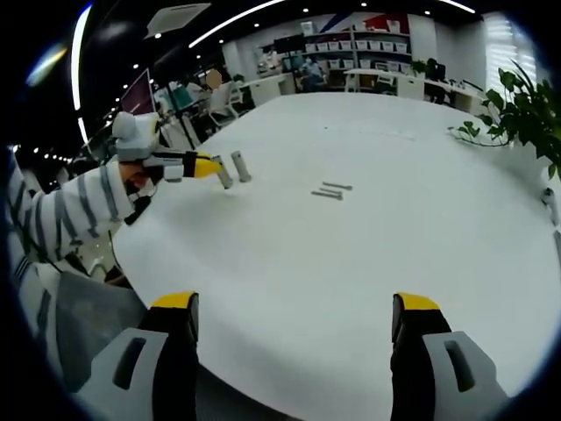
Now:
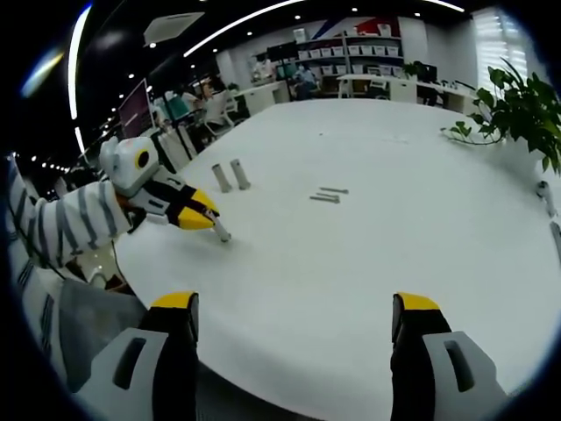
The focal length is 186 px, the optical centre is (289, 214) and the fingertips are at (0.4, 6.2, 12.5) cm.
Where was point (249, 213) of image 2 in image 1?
[250, 206]
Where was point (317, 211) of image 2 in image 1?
[320, 207]
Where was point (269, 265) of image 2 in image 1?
[269, 261]
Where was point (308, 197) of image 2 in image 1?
[311, 192]
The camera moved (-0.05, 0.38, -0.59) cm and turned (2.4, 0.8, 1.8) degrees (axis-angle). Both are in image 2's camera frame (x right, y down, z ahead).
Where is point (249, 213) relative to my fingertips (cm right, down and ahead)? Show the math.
Match in image 1: (250, 206)
Lens distortion: small
Without the rotation = (250, 206) rotated by (-2.4, -0.8, -1.8) degrees = (247, 215)
Parallax in x = 247 - 249 = -2 px, too small to triangulate
Depth by eye ≈ 32.3 cm
Right of the camera ≈ -7.1 cm
Down from the camera ≈ -0.1 cm
From the fingertips = (right, down, depth) - fingertips = (-7.1, -0.1, 32.3) - (0.4, 6.2, 12.5) = (-7.5, -6.3, 19.8) cm
Would the fingertips close on that exact spot? no
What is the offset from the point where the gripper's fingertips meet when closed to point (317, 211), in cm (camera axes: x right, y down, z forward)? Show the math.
Match in image 1: (320, 207)
Lens distortion: small
Without the rotation = (320, 207) rotated by (-2.4, -0.8, -1.8) degrees = (317, 214)
Parallax in y = 214 - 211 = 3 px, too small to triangulate
Depth by eye ≈ 29.0 cm
Right of the camera ≈ 4.4 cm
Down from the camera ≈ -0.3 cm
From the fingertips = (right, down, depth) - fingertips = (4.4, -0.3, 29.0) - (0.4, 6.2, 12.5) = (4.0, -6.5, 16.5) cm
Would the fingertips close on that exact spot? no
